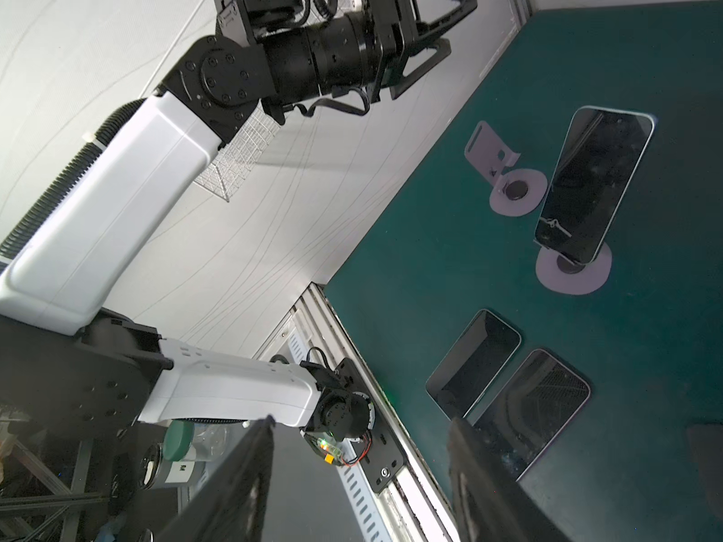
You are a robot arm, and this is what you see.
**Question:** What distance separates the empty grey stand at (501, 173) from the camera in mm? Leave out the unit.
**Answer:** 463

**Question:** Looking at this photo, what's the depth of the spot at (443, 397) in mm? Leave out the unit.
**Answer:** 449

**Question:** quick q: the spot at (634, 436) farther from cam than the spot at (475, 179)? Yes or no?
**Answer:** No.

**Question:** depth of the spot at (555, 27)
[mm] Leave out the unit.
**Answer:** 573

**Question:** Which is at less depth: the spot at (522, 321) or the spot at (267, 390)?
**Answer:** spot at (267, 390)

